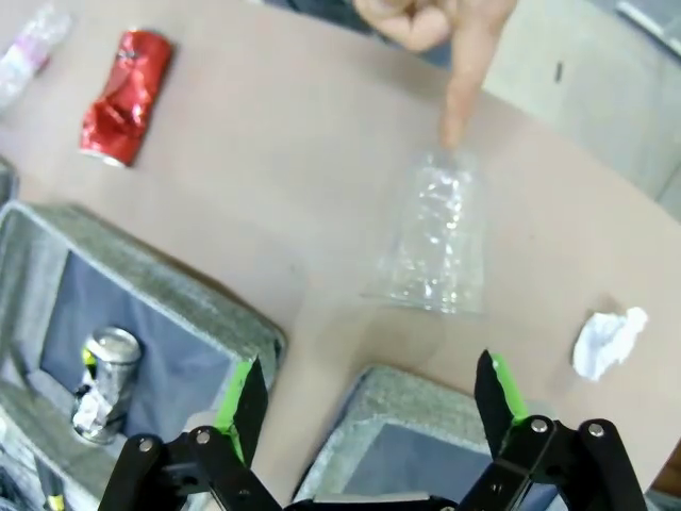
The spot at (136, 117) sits 12 in from the camera.
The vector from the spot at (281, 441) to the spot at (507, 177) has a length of 12 in.
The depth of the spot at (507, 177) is 12 in.
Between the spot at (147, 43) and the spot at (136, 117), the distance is 3 in.
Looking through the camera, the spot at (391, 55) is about 12 in away.
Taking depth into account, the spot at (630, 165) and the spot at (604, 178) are 47 in apart.
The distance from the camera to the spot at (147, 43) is 11 in.
